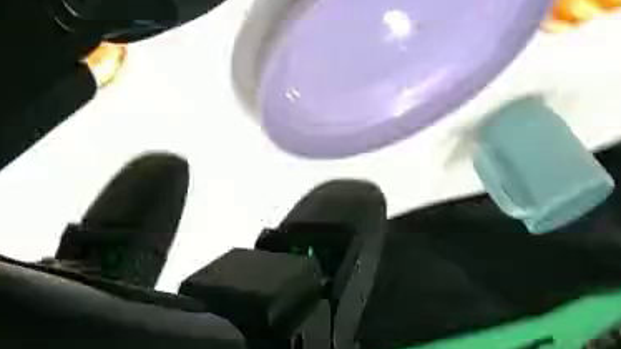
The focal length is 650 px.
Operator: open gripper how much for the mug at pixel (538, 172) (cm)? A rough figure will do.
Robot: 12 centimeters.
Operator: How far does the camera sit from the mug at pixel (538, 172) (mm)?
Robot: 522 millimeters.
